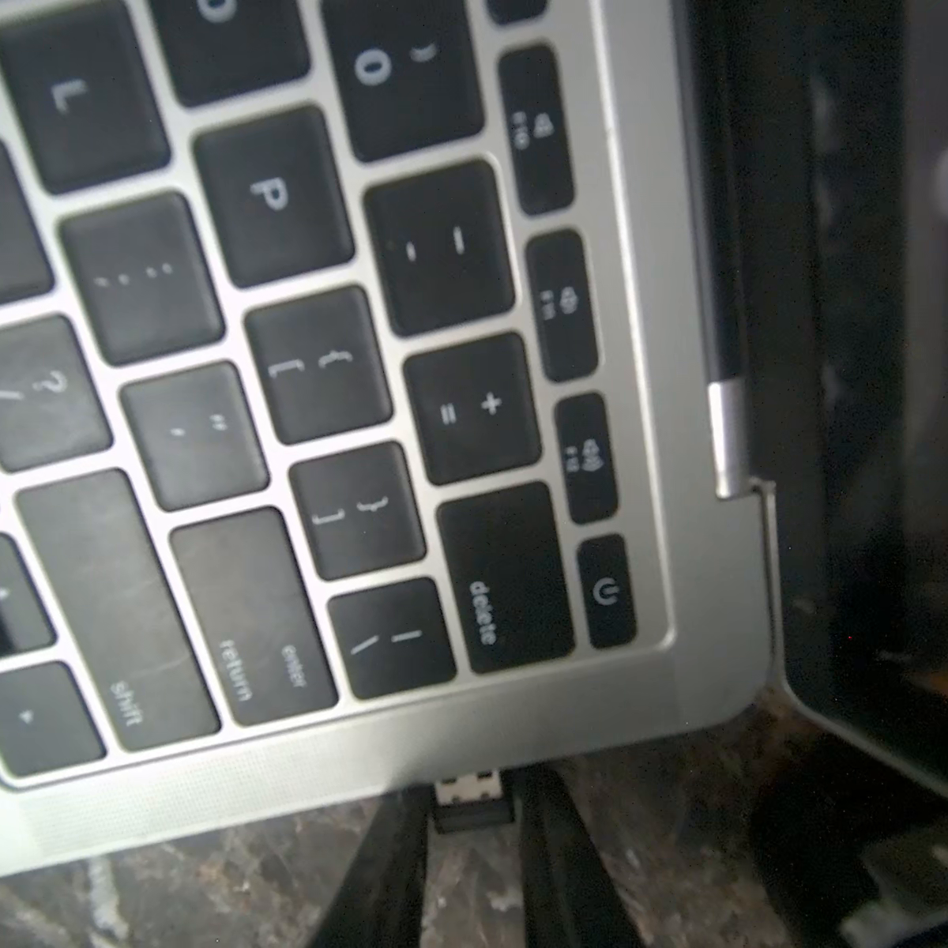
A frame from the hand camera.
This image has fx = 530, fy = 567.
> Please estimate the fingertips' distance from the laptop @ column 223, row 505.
63 mm
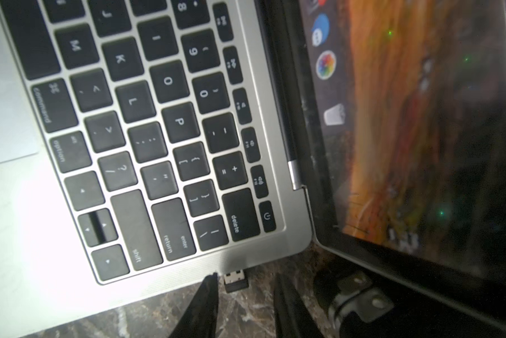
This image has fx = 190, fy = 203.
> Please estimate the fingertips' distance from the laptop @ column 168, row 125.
84 mm
